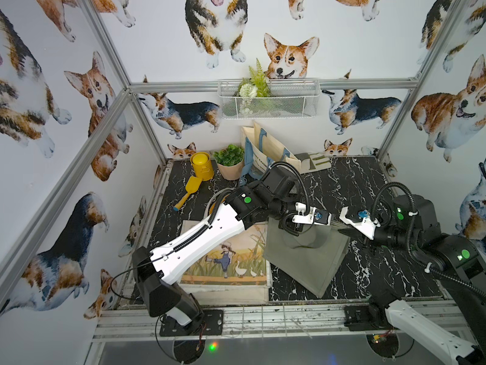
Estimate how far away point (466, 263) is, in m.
0.407
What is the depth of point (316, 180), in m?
1.147
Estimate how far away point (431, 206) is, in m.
0.447
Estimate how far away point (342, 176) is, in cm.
115.9
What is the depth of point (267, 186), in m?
0.524
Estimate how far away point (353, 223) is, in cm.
53.1
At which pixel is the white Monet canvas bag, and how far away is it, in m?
(259, 292), 0.798 m
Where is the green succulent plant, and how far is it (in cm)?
(232, 155), 105.0 cm
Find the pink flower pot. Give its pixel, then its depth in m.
(232, 173), 1.091 m
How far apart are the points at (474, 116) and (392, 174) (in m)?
0.492
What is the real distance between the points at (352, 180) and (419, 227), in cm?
71.2
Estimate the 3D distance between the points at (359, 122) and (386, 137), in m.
0.182
